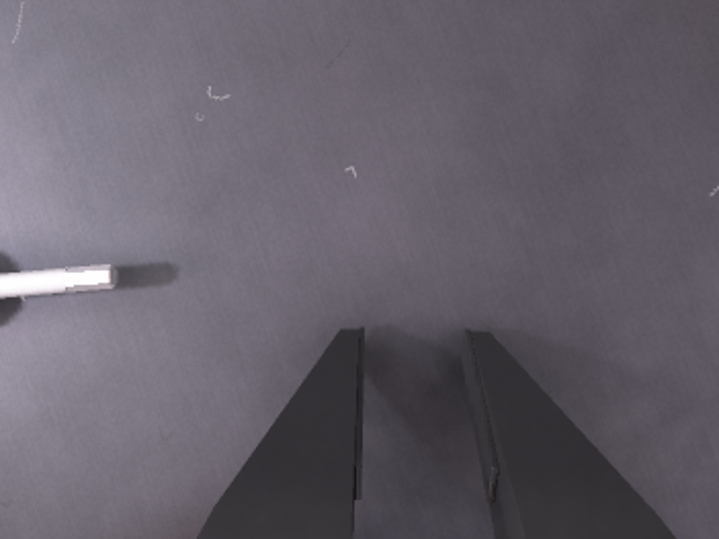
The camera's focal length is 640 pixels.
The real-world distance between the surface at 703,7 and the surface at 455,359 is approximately 9.8cm.
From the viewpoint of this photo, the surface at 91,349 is 15.0cm away.
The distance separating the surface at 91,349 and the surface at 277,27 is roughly 8.7cm.
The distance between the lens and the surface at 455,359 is 14.5cm.
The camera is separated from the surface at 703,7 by 14.2cm.
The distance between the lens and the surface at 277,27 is 14.7cm.
